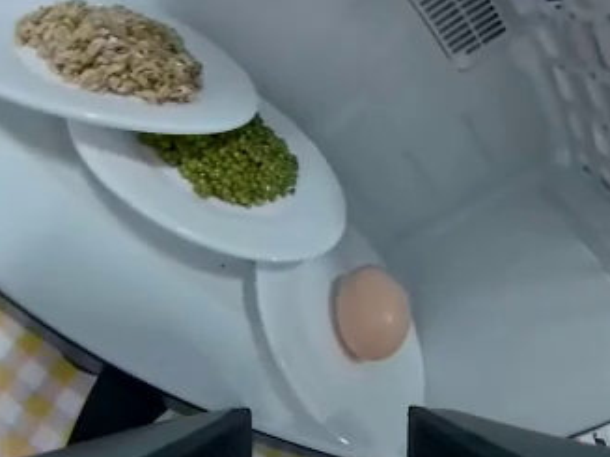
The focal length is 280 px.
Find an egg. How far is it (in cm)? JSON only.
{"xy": [372, 312], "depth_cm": 14.8}
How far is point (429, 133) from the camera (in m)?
0.211
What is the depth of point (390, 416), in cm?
15.6
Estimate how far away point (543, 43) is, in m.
0.144
